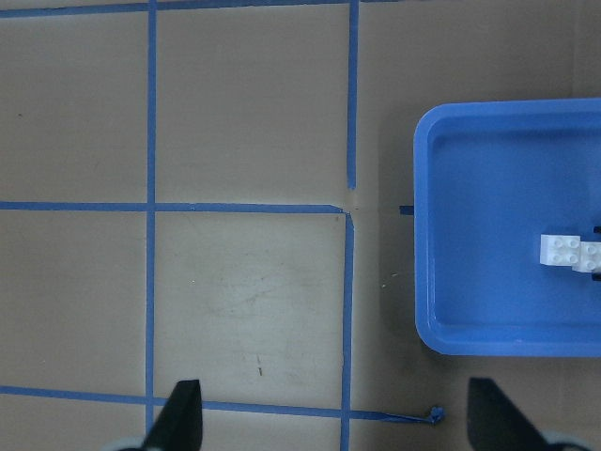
The gripper needs to line up with the block @ (560, 249); what side-to-side move does that take (centimeters)?
right 25.6
what is distance of the block @ (560, 249) to the camera
Use centimeters. Digits only.
45.8
